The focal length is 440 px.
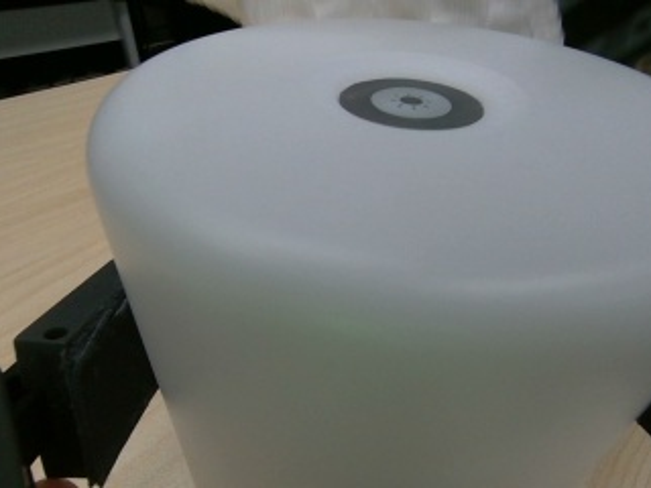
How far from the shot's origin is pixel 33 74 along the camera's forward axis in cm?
180.2

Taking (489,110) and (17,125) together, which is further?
(17,125)

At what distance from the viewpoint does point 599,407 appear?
0.04 meters

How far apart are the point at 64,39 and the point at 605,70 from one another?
1.89m

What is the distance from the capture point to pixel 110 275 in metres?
0.08

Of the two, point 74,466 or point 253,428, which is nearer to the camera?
point 253,428

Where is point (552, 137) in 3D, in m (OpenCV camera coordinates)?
(0.023, -0.011, 0.045)

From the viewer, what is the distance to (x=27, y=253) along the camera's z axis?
212mm

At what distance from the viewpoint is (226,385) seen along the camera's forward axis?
41mm

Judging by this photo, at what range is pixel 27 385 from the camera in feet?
0.20

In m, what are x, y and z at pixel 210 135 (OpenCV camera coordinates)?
(-0.011, -0.011, 0.043)

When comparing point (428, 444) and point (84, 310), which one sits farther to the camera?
point (84, 310)

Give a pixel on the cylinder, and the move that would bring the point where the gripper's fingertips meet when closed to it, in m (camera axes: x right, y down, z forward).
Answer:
[409,253], offset (-0.005, -0.007, -0.082)

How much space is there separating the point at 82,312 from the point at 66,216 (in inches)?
7.84

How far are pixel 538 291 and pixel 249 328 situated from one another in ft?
0.07

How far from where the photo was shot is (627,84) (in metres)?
0.06

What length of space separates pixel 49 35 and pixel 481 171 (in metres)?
1.89

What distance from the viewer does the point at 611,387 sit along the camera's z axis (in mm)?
34
